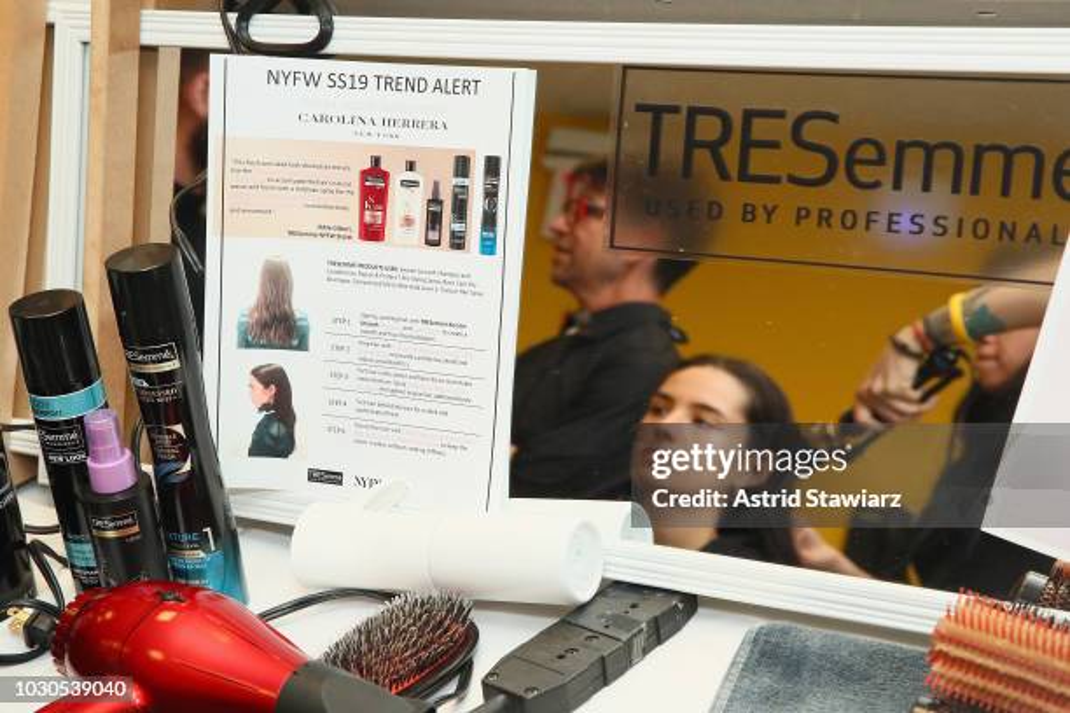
longest dimension the black spray can at pixel [175, 415]
(in millimeters)
=> 233 millimetres end to end.
For a two-finger grasp, how wide is the black spray can at pixel [175, 415]? (in millimeters)
=> Just about 43 millimetres.
Looking at the product bottle cap at pixel [55, 343], how wide is it? (in millimeters)
=> The product bottle cap at pixel [55, 343]: about 48 millimetres.
